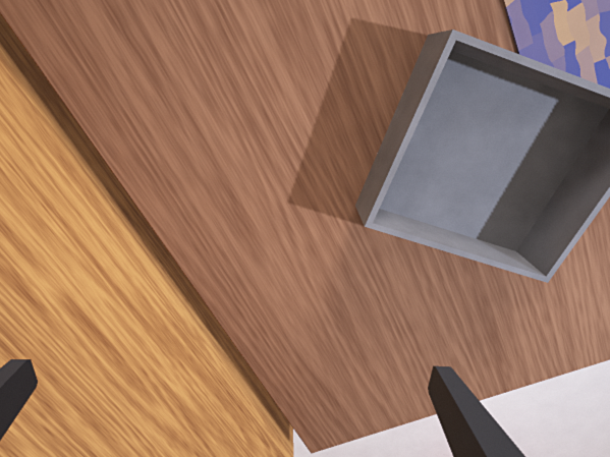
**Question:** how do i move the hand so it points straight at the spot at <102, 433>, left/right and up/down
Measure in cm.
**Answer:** Left 12.7 centimetres; down 18.8 centimetres.

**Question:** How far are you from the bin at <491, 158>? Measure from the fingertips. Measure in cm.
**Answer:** 36.0 centimetres.

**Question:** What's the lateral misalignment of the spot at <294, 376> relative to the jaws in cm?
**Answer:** Right 2.9 centimetres.

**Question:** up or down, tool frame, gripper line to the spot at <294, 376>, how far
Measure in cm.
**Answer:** Down 30.9 centimetres.

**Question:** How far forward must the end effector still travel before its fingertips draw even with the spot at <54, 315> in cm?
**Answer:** 16.4 centimetres.

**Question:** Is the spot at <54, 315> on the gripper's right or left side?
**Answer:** Left.

